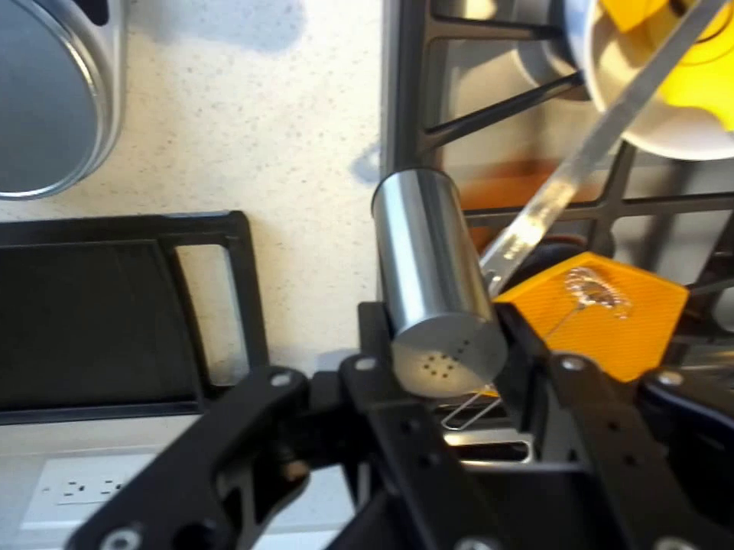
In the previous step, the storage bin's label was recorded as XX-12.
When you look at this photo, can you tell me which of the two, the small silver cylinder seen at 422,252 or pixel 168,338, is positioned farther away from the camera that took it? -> Pixel 168,338.
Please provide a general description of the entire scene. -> A black gripper holds a shiny metal cylinder with small holes in its end above a pale speckled countertop. To the right, a black grate supports several items, including a white bowl with something yellow in it, a long metal utensil and a flat orange object. To the left are a black board with a handle opening and a round grey object, with an electrical outlet near the bottom corner.
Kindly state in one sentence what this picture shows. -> The picture shows a black gripper grasping a metal cylinder with a perforated end over a kitchen counter and a black grate.
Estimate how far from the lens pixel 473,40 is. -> 0.328 m.
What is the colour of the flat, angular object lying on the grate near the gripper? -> The flat, angular object is orange.
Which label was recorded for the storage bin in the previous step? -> XX-12
